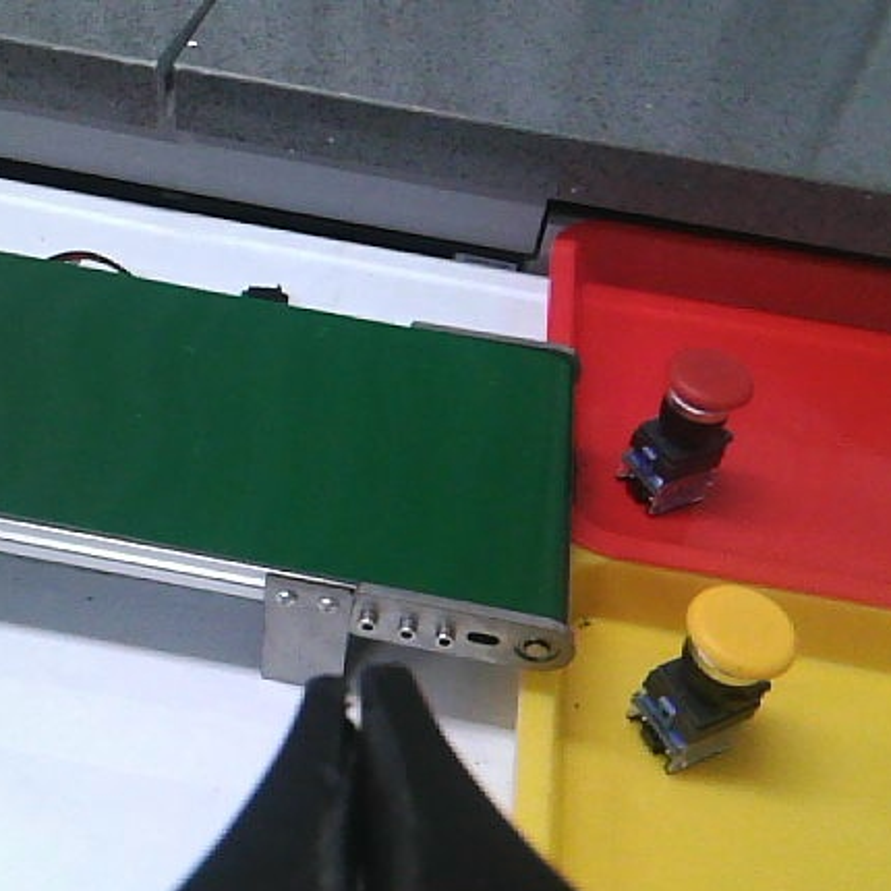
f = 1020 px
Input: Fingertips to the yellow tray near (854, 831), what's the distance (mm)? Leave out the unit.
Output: 349
